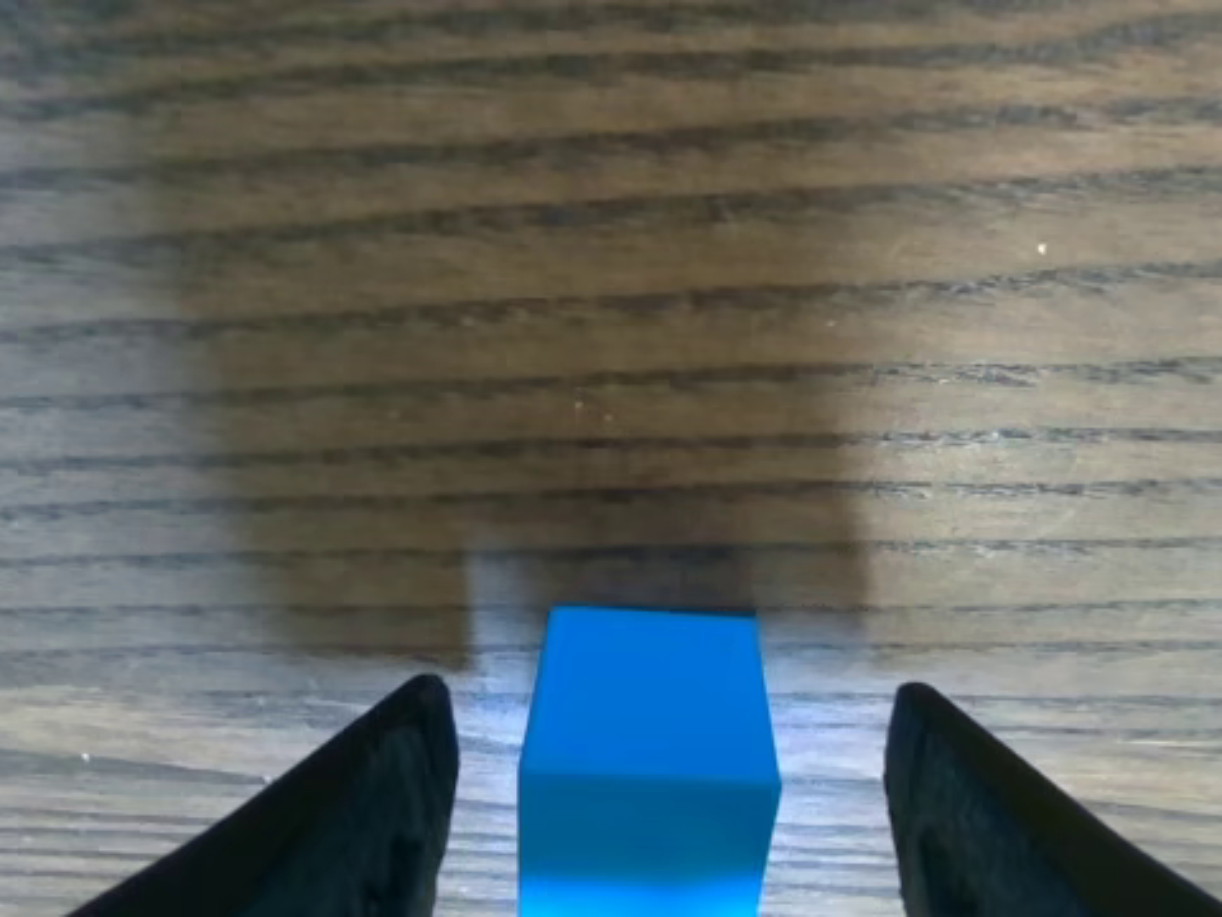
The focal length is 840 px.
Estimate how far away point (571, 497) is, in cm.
9.8
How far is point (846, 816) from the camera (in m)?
0.08
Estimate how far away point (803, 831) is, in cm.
12.1
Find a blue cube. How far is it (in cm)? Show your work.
Position in the image: (647, 739)
Opposite edges: (520, 761), (775, 761)
Size in pixels = 775 - 520 = 255 px
Actual size: about 2.6 cm
Distance = focal length * actual size / size in pixels = 840 * 2.6 / 255 = 8.6 cm
